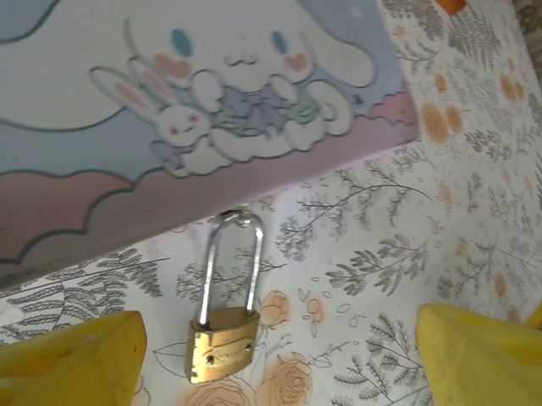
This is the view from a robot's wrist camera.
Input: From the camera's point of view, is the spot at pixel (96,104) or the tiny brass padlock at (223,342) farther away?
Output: I think the tiny brass padlock at (223,342).
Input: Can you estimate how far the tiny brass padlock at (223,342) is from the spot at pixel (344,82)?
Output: 4.4 inches
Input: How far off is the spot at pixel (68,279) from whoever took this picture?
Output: 4.9 inches, roughly.
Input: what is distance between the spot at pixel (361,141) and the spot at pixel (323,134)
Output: Around 0.7 inches.
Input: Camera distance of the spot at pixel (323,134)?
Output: It's about 4.3 inches away.
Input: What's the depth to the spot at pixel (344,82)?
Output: Roughly 4.8 inches from the viewpoint.
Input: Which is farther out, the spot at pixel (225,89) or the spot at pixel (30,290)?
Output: The spot at pixel (30,290) sits farther back.
